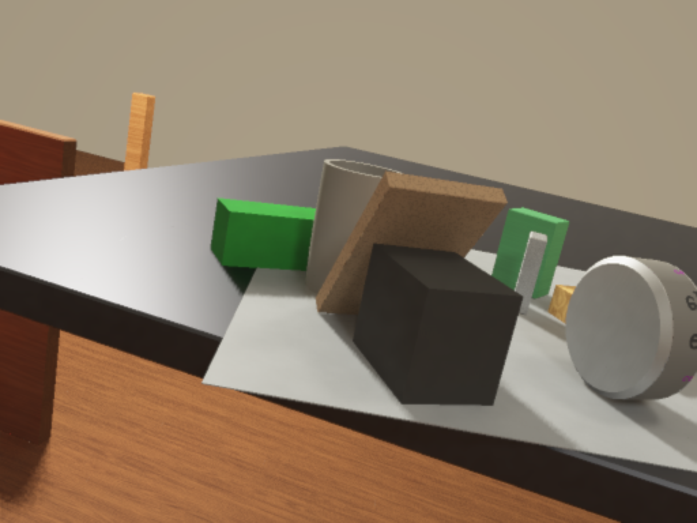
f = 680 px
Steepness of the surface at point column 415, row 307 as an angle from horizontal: 90°
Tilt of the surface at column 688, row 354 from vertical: 3°
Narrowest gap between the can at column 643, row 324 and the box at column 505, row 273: 13.4 cm
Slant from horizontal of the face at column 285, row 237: 90°
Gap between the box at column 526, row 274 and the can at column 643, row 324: 8.4 cm
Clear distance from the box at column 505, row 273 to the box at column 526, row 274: 2.8 cm
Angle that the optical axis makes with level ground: 15°
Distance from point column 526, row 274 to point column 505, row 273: 7.3 cm
